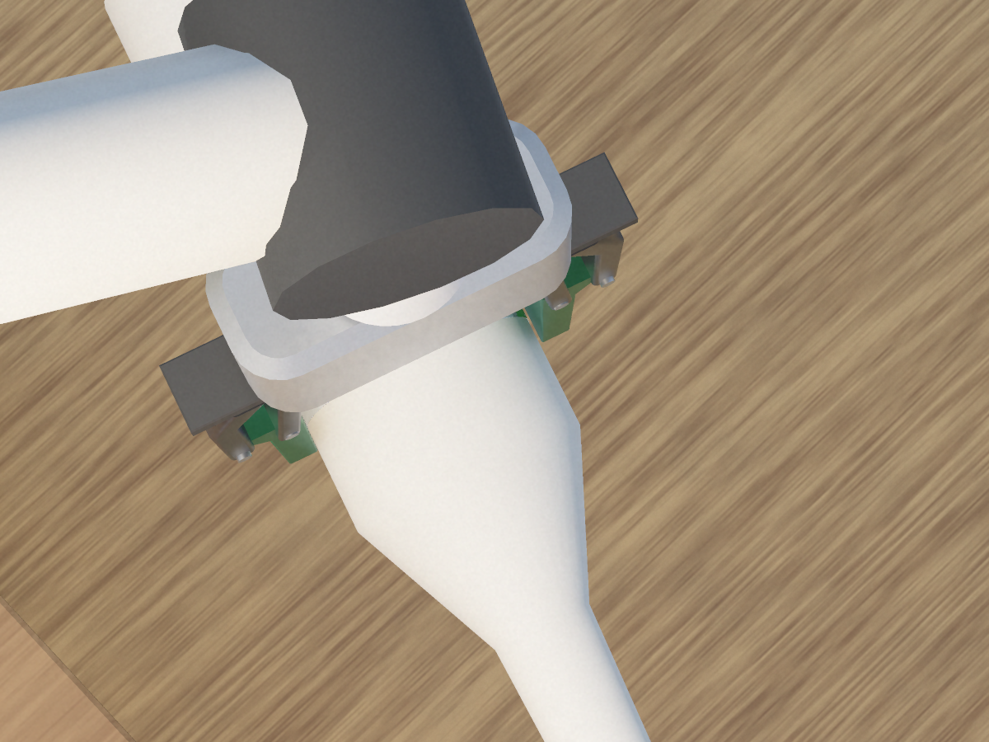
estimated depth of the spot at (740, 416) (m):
2.04
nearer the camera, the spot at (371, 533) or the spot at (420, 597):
spot at (371, 533)
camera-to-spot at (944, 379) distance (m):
2.05
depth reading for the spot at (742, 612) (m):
2.02
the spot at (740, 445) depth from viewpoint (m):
2.04
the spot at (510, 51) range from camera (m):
2.09
